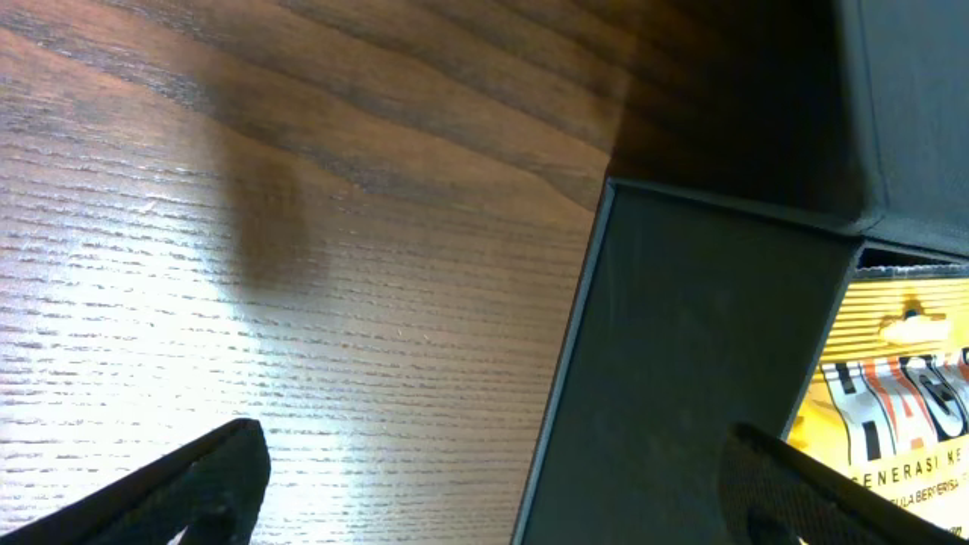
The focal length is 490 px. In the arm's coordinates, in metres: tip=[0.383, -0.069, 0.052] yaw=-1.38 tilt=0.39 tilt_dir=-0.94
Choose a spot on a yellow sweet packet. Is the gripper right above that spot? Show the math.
Yellow sweet packet: pixel (883, 411)
Going straight down, the gripper lands at: (414, 325)
Offset right in the image ≈ 0.107 m
Offset up in the image ≈ -0.009 m
Image right, in the arm's axes = (cos(yaw), sin(yaw)) = (cos(-1.38), sin(-1.38)) = (0.190, -0.982)
Image up, in the arm's axes = (-sin(yaw), cos(yaw)) = (0.982, 0.190)
Move = offset right * image right + offset up * image up = 0.107 * (0.190, -0.982) + (-0.009) * (0.982, 0.190) = (0.011, -0.107) m
Goal = tip + move = (0.383, -0.069) + (0.011, -0.107) = (0.394, -0.176) m
Length of the move = sqrt(0.011^2 + (-0.107)^2) = 0.108 m
Lined up (within 0.02 m)? 0.108 >= 0.02, so no
